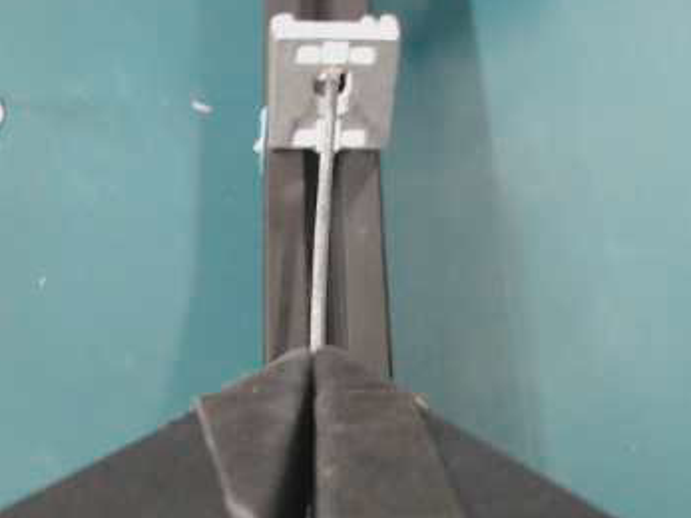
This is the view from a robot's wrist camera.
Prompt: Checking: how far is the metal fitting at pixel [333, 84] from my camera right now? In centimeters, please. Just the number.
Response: 20.6

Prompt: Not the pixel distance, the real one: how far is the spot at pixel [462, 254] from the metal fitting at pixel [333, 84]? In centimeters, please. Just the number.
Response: 6.2

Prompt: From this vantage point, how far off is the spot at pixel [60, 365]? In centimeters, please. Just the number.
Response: 23.7

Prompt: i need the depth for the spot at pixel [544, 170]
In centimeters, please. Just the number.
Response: 27.0

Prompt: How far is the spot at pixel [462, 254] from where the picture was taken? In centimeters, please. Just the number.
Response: 25.6

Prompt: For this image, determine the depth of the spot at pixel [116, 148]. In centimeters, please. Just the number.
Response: 26.6

